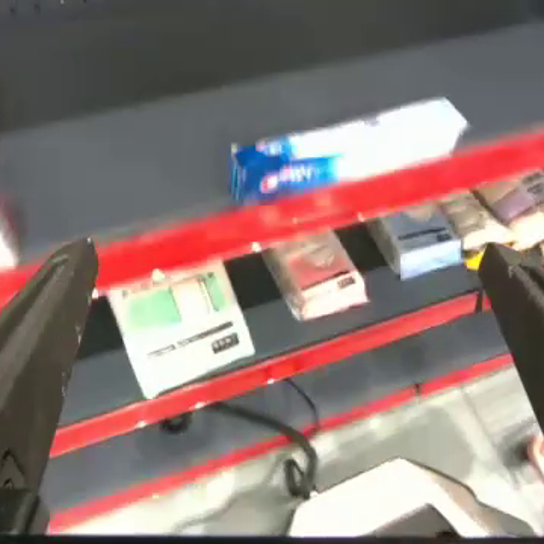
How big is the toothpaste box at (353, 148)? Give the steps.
Actual span ≈ 19.5 cm
Opposite edges: (232, 178), (465, 122)
Span in pixels = √((465 − 232)² + (178 − 122)²) = 240 px
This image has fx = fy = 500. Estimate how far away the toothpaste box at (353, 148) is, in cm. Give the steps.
Depth = focal length × actual span / span in pixels = 500 × 19.5 / 240 = 40.6 cm
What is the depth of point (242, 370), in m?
0.733
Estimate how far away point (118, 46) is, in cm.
48.7
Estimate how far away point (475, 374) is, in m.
1.184
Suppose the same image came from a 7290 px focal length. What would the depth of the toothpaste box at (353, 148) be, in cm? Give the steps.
Depth = focal length × actual span / span in pixels = 7290 × 19.5 / 240 = 592.3 cm
